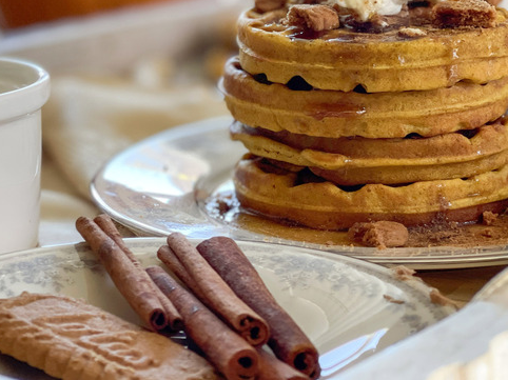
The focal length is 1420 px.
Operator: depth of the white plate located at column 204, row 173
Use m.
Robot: 0.59 m
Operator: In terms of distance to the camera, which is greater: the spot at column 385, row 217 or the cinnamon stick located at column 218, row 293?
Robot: The spot at column 385, row 217
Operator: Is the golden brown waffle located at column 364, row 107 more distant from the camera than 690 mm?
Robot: No
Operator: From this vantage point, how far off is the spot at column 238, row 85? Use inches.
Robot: 20 in
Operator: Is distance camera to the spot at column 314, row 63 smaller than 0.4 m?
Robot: No
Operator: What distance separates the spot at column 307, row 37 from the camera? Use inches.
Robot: 19 in
